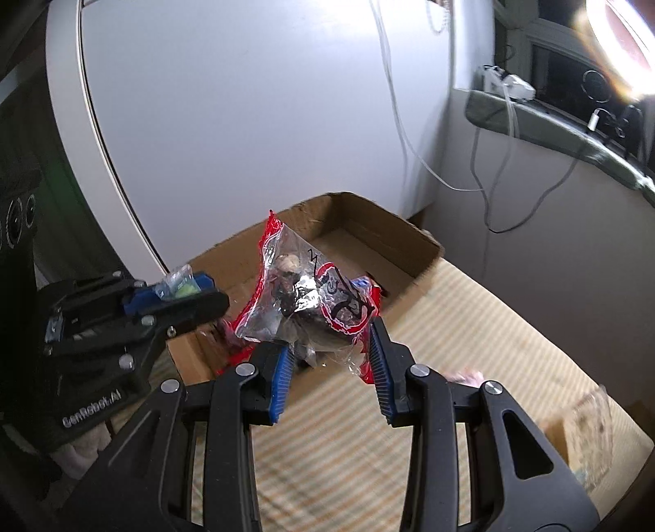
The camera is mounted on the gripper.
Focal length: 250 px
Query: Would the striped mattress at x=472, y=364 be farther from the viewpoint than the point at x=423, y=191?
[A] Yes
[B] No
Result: B
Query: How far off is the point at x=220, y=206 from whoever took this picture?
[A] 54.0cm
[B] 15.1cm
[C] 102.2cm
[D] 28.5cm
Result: D
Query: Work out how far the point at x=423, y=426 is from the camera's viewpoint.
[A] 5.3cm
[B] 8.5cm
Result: A
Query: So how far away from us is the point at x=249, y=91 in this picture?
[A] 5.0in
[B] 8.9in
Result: B
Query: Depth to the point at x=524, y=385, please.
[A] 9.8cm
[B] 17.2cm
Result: B
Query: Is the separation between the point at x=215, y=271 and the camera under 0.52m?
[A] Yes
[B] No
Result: A
